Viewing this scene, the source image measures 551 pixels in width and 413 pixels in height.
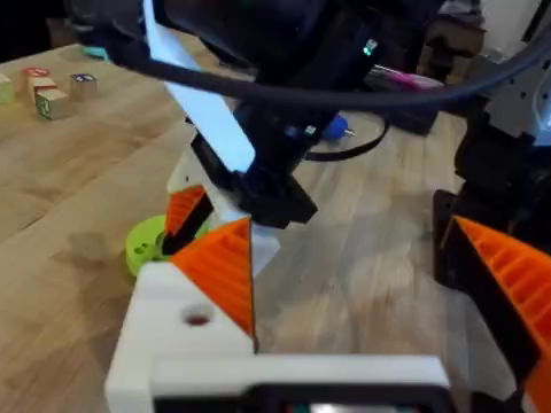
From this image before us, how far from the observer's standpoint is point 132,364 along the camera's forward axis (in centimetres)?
11.3

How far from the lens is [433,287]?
17.26 inches

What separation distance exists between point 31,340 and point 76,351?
3.3cm

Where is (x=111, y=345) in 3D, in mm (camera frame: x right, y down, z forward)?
(-120, 102, 299)

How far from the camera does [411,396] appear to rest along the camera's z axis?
99mm

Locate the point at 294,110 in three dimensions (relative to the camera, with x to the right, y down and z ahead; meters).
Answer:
(0.011, -0.059, 0.257)

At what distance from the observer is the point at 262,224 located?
0.894 ft

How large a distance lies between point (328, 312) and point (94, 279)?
0.673 ft

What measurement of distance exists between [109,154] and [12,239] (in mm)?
175

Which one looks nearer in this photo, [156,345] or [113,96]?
[156,345]

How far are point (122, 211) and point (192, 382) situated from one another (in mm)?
338

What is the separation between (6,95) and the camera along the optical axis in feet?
1.786

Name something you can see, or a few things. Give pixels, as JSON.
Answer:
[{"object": "screwdriver", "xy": [334, 126]}]

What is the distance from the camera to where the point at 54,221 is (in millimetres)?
388

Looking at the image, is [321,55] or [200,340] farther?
[321,55]

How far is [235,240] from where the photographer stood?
166 mm

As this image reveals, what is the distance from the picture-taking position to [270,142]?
0.879 ft

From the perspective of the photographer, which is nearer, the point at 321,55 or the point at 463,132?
the point at 321,55
